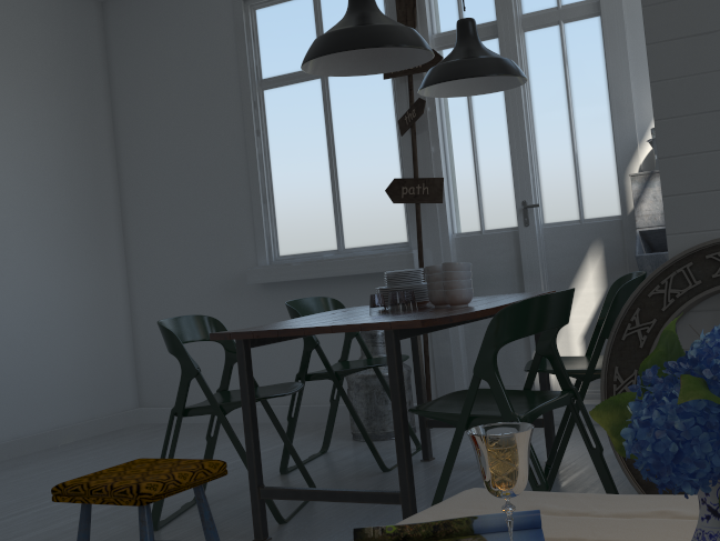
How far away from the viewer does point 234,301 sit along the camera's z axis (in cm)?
792

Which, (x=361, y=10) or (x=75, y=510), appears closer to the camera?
(x=361, y=10)

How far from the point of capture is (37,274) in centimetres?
774

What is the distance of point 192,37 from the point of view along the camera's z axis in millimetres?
7995

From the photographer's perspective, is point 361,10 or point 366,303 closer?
point 361,10

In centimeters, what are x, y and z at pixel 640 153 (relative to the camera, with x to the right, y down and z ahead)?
(177, -73, 611)

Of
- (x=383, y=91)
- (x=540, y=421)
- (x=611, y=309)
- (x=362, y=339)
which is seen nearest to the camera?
(x=611, y=309)

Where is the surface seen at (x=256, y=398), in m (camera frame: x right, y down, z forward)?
(-0.48, 0.60, 4.69)

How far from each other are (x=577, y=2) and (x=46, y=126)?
4.27 m

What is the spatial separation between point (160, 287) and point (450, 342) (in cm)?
274

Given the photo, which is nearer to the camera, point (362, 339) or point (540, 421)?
point (540, 421)

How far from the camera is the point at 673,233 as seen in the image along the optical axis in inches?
147

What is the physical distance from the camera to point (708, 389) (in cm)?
104

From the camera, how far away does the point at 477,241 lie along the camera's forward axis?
6800mm

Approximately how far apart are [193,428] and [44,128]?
2.66 metres

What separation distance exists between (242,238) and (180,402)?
10.6ft

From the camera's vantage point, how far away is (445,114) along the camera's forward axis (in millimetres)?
6891

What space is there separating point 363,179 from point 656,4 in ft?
12.3

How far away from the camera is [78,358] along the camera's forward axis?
26.3 ft

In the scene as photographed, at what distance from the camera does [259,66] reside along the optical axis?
25.3 feet

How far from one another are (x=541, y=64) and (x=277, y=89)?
2190mm

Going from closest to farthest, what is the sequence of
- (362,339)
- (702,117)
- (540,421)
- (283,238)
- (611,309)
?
1. (702,117)
2. (611,309)
3. (540,421)
4. (362,339)
5. (283,238)

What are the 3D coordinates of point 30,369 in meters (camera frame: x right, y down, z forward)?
(-2.50, 0.75, 7.63)
